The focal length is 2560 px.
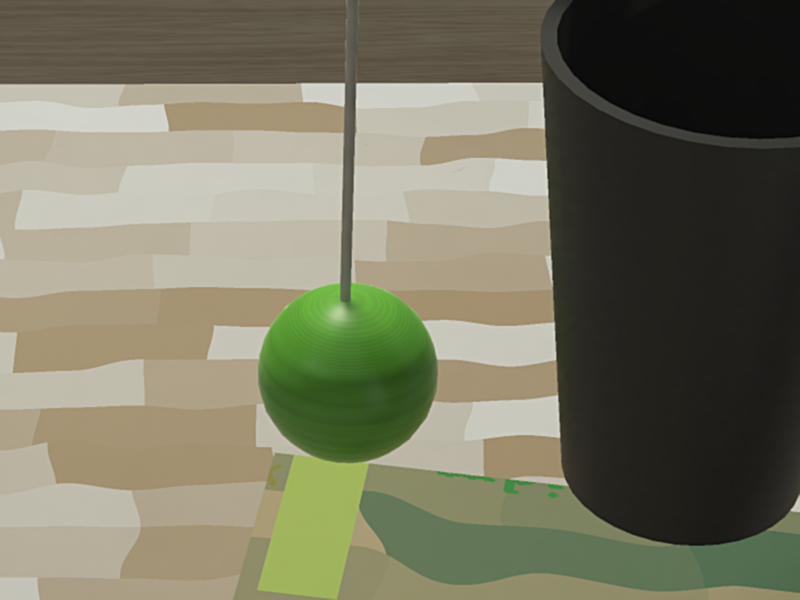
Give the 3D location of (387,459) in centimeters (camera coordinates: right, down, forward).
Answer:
(-0.4, 4.5, 72.6)

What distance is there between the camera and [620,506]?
506 millimetres

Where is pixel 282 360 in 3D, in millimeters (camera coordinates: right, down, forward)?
(-25, 13, 551)

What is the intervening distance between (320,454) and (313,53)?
1784 millimetres

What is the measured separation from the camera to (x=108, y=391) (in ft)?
2.452

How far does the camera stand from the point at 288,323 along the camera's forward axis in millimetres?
554

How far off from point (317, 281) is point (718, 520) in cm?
31.0

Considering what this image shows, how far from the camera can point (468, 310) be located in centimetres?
78.6

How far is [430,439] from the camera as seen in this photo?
73.4 cm

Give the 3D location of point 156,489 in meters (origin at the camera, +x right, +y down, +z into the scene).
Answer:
(-0.068, 0.053, 0.712)

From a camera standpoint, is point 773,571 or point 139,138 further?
point 139,138

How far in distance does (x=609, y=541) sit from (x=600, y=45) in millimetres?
237

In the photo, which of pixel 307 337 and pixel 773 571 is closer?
pixel 307 337

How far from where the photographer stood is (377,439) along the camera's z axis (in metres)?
0.553

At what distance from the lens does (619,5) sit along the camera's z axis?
0.493m

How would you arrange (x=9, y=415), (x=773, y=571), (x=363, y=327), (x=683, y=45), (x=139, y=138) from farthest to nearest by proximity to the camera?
(x=139, y=138) → (x=9, y=415) → (x=773, y=571) → (x=363, y=327) → (x=683, y=45)

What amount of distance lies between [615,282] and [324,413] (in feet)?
0.325

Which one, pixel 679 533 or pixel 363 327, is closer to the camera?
pixel 679 533

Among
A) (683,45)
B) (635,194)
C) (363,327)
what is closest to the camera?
(635,194)

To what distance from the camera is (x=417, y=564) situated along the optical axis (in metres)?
0.690

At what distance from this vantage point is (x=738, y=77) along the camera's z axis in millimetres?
506

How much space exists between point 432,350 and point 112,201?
290 mm
